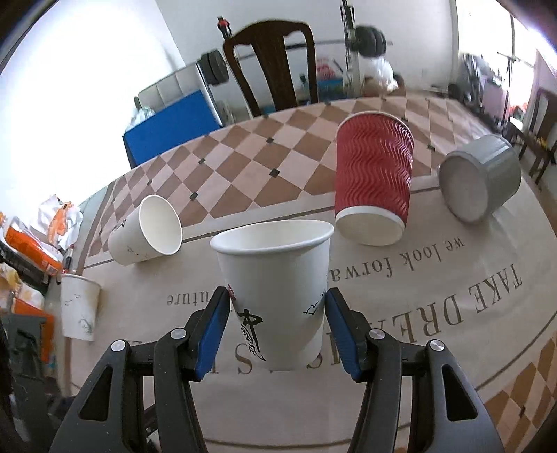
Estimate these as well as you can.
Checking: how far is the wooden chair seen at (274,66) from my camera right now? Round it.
76 cm
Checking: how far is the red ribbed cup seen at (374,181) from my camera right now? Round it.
15 cm
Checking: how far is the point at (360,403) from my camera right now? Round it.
12 cm
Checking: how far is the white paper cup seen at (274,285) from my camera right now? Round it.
9 cm
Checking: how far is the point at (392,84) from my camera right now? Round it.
124 cm
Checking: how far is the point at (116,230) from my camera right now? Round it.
21 cm
